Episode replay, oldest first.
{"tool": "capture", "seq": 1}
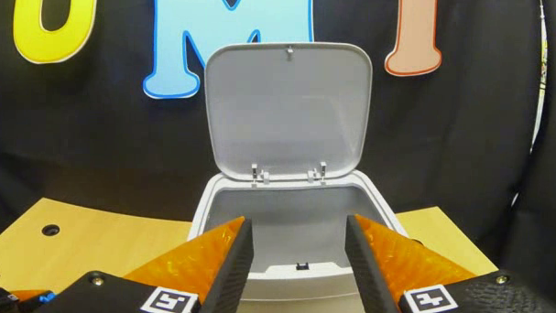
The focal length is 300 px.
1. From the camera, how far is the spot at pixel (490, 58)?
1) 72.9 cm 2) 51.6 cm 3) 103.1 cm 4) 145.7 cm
2) 51.6 cm
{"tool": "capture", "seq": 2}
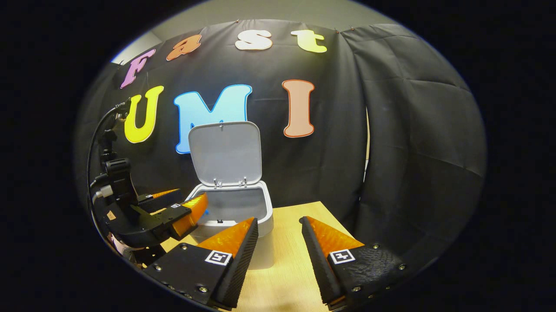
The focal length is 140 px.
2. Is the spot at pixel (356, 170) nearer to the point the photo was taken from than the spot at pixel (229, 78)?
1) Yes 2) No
2) No
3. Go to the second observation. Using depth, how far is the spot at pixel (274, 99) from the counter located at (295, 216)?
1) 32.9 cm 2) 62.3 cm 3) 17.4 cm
2) 62.3 cm
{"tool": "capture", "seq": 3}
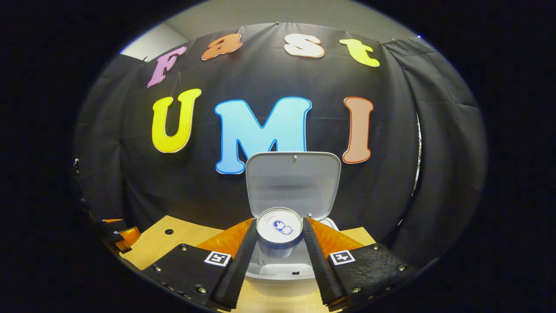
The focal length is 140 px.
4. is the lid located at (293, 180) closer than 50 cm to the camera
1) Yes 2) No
1) Yes
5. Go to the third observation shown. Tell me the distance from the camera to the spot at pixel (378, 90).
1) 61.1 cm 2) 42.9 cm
2) 42.9 cm
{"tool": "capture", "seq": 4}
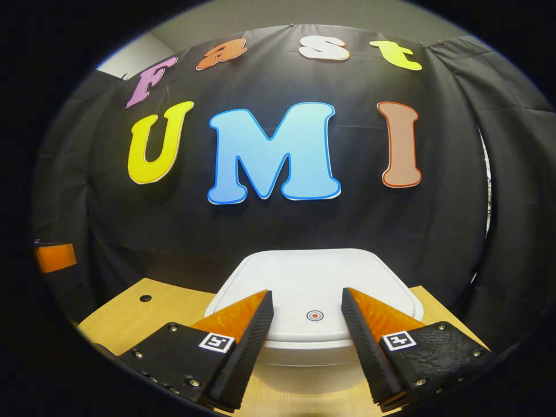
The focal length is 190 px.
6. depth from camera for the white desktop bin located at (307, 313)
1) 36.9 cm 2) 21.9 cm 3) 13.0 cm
3) 13.0 cm
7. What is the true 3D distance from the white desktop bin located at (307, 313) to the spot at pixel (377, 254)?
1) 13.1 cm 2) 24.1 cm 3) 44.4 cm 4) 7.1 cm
3) 44.4 cm
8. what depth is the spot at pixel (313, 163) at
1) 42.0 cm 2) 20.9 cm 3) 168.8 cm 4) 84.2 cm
1) 42.0 cm
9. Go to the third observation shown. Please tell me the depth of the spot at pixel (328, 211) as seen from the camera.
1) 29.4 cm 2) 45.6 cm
1) 29.4 cm
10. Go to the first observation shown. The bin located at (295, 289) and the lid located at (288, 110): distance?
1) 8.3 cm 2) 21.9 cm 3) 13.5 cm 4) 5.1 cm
2) 21.9 cm
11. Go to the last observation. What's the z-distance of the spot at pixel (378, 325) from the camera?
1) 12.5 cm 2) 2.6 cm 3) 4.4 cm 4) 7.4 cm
4) 7.4 cm
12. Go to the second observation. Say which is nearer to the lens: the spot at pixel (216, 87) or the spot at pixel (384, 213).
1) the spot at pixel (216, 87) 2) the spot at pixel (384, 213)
1) the spot at pixel (216, 87)
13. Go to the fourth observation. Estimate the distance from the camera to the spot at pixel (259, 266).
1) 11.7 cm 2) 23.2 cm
2) 23.2 cm
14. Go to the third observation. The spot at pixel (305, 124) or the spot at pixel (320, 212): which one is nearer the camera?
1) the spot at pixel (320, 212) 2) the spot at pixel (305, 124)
1) the spot at pixel (320, 212)
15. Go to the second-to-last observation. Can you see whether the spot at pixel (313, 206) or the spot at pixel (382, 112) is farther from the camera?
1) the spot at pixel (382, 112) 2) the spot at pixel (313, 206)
1) the spot at pixel (382, 112)
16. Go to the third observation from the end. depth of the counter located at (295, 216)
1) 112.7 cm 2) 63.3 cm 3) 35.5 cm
2) 63.3 cm
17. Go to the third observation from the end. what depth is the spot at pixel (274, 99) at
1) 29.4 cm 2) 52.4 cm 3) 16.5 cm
2) 52.4 cm
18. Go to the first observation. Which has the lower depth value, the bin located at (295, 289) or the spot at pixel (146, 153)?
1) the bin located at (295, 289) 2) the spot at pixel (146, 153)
1) the bin located at (295, 289)
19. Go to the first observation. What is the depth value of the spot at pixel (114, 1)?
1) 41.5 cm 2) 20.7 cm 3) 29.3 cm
1) 41.5 cm
